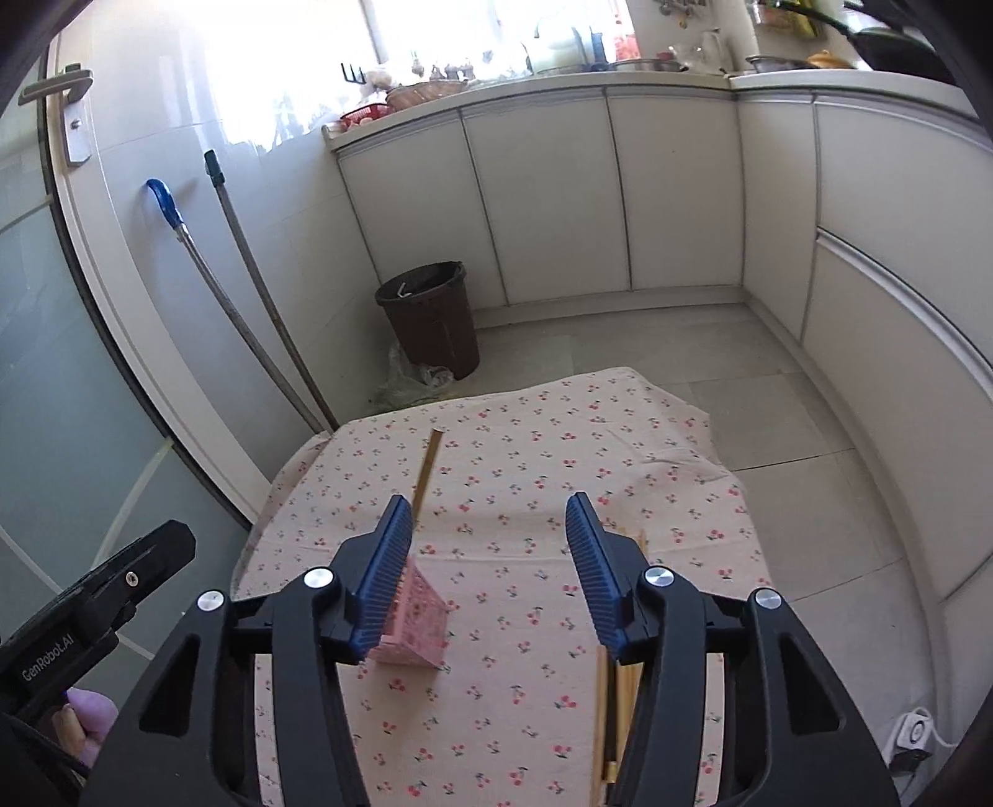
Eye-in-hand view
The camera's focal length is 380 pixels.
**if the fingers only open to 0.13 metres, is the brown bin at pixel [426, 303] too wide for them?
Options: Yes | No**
Yes

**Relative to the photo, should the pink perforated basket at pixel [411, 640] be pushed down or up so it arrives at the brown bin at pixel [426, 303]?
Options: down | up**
up

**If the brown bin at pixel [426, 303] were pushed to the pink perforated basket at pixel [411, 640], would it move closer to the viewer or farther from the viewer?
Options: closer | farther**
closer

